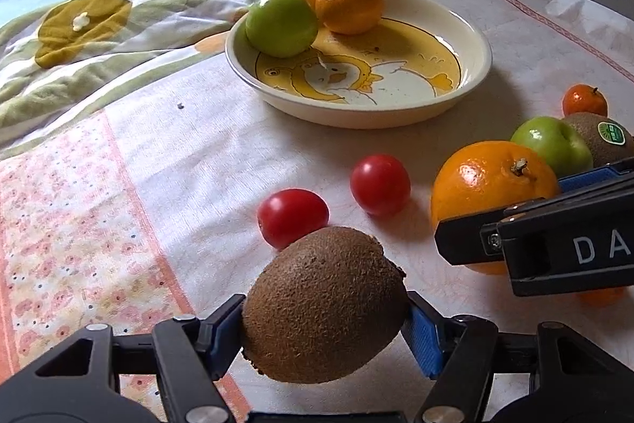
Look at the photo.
With the fuzzy matt kiwi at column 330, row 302 as the destination, does the cream plate at column 404, row 72 travel closer to the camera or farther from the camera?
Answer:
closer
With the camera as the reference point, is the fuzzy matt kiwi farther or closer than the green apple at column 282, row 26?
Answer:
closer
Which horizontal direction in the frame leads the cream plate at column 404, row 72 to the green apple?
Answer:
left
Can you confirm whether the fuzzy matt kiwi is narrower than 100 millimetres?
Answer:
Yes.
The direction from the green apple to the fuzzy matt kiwi in the image: down or up?
Answer:
down
When the cream plate at column 404, row 72 is moved to the fuzzy matt kiwi, is the motion up or down in the image?
Answer:
down
